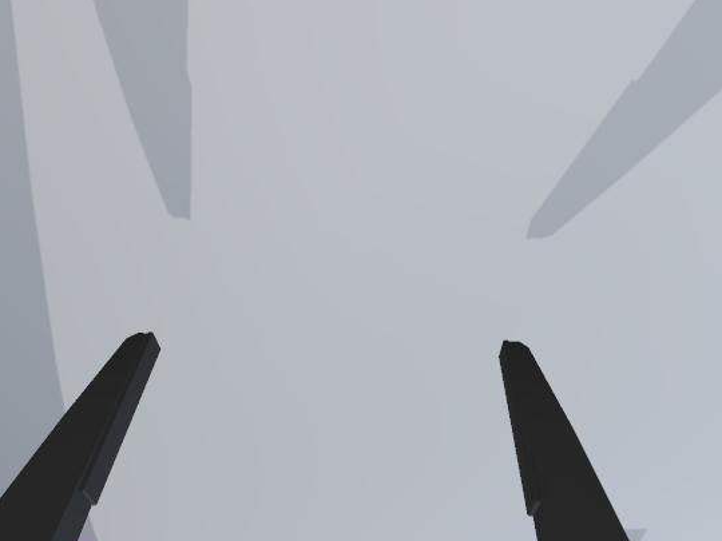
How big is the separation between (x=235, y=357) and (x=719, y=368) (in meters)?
0.122

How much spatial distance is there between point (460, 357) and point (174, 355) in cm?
7.4

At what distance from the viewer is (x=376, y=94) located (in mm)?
76

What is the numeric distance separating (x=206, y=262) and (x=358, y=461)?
4.08 inches

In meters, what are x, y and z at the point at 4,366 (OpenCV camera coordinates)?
(-0.099, 0.026, 0.146)

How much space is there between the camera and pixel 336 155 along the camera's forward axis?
0.279 ft

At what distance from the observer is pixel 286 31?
0.070 metres

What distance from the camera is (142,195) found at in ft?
0.312

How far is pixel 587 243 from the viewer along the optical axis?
0.314 ft

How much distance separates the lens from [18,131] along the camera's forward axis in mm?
87

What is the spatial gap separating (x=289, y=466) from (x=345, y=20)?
6.28 inches

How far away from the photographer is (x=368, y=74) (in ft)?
0.243

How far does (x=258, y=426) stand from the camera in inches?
6.46

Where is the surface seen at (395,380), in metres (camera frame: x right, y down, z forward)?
(0.009, 0.029, 0.137)

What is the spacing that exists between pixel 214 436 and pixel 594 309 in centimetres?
12.5

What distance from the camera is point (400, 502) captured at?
0.207 m

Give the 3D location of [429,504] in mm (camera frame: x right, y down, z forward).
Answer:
(28, 94, 206)

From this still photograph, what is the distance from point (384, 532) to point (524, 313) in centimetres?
16.8
